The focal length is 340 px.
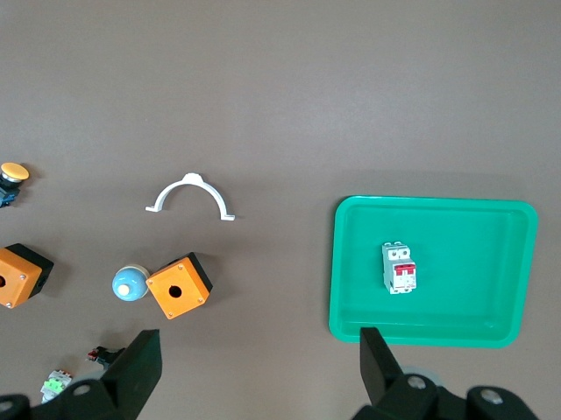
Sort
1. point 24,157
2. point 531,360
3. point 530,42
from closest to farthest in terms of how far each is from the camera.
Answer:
1. point 530,42
2. point 24,157
3. point 531,360

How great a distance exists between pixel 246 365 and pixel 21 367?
1.453ft

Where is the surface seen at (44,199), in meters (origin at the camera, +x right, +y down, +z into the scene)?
(-0.421, -0.020, 0.593)

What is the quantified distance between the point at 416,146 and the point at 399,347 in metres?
0.366

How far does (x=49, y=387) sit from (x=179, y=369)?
0.234 metres

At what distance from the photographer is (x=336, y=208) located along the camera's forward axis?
0.579 metres

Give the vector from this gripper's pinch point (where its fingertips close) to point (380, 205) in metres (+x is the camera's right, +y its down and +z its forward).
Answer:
(0.173, -0.070, 0.396)

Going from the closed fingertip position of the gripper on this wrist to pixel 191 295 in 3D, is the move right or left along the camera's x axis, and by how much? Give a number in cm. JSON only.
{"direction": "left", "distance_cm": 13.7}

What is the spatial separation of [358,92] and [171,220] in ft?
1.255

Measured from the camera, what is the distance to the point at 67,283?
0.622m

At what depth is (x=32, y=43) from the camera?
0.545m

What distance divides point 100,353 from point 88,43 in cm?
54.4

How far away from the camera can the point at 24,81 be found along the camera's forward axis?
556 mm

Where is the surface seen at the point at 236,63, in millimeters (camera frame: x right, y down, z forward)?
(-74, -237, 540)

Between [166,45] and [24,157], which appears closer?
[166,45]

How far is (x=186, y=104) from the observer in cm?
55.5

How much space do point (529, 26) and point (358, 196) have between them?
0.364 meters

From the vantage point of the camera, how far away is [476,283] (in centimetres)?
59.6

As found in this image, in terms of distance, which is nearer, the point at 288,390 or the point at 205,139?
the point at 205,139

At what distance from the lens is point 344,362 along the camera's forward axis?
633 millimetres

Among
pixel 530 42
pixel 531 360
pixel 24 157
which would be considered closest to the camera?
pixel 530 42

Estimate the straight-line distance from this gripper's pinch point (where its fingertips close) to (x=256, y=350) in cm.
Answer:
51.4

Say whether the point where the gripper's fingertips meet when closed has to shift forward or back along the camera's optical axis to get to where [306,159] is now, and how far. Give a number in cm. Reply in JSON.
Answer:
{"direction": "forward", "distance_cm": 40.2}

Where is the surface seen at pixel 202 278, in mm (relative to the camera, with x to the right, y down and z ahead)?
(-138, 117, 586)

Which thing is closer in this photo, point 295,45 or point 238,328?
point 295,45

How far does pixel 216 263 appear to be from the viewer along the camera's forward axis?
606 millimetres

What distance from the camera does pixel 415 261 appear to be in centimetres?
59.2
